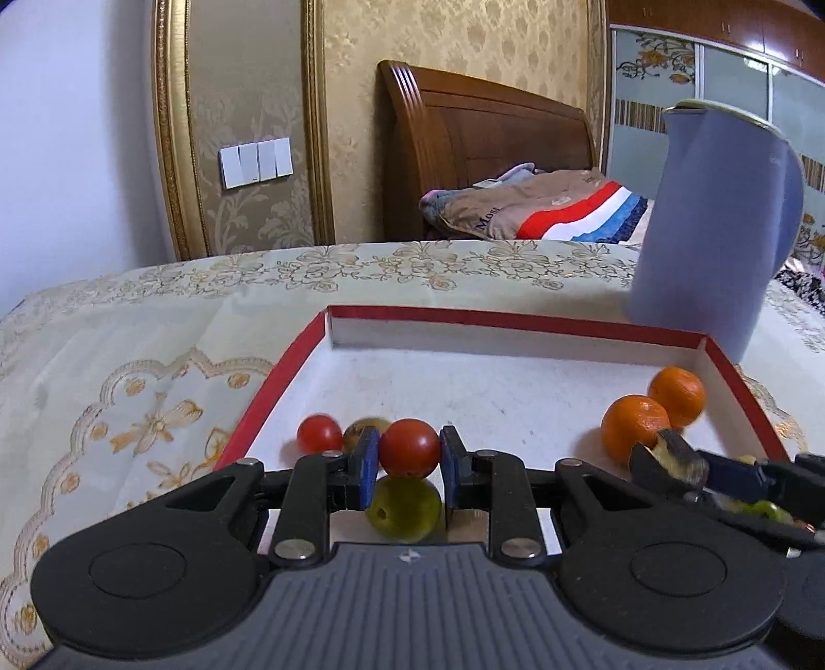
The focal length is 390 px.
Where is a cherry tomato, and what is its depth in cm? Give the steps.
Position in the image: (408, 447)
Edge pixels: (407, 477), (411, 418)
Apparent size = sqrt((411 - 407)**2 + (477 - 418)**2) = 59 px
True size ~ 2.2 cm
Distance = focal length * true size / apparent size = 390 * 2.2 / 59 = 14.5 cm
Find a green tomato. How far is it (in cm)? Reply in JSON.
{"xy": [405, 510], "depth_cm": 15.4}
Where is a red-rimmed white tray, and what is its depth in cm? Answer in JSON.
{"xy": [528, 387], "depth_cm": 26.0}
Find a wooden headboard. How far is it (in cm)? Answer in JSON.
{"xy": [462, 131], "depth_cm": 115.3}
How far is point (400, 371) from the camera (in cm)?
27.5
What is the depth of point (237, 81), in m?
0.62
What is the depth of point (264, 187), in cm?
79.0
